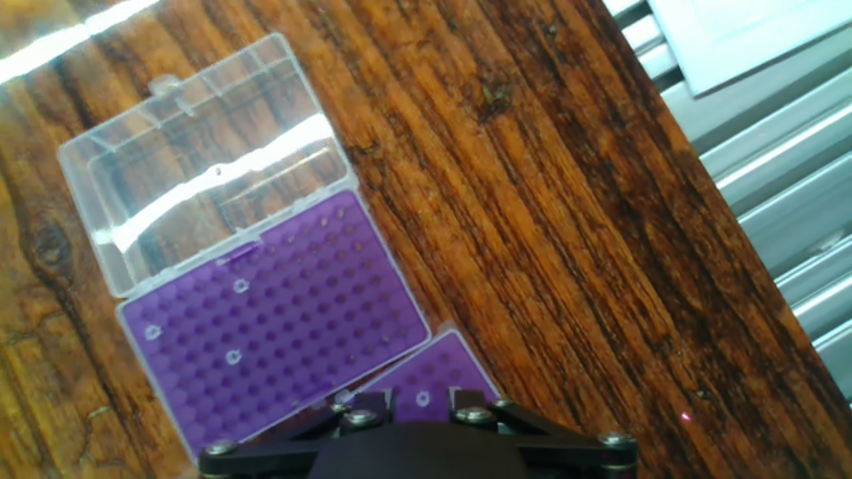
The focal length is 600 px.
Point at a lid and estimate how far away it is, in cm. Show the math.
Position in the image: (211, 161)
Endpoints: (83, 219), (318, 106)
Apparent size = √((318 - 83)² + (219 - 106)²) = 261 px
Physical size ≈ 13.6 cm
Depth = focal length · physical size / apparent size = 600 · 13.6 / 261 = 31.3 cm
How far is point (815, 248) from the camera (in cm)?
32.3
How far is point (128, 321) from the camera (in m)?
0.276
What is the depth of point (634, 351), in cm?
31.9
